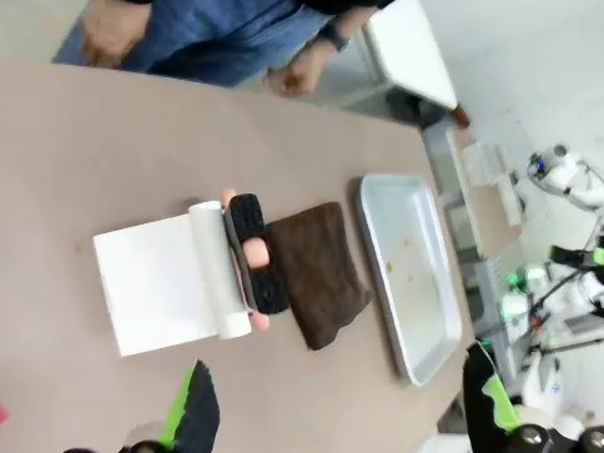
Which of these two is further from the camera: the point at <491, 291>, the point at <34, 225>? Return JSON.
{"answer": "point at <491, 291>"}
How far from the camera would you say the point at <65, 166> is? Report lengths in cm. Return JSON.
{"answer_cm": 34.6}
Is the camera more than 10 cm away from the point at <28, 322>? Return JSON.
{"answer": true}
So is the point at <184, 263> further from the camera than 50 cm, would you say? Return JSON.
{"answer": false}
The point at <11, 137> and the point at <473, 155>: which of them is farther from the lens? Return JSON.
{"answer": "point at <473, 155>"}
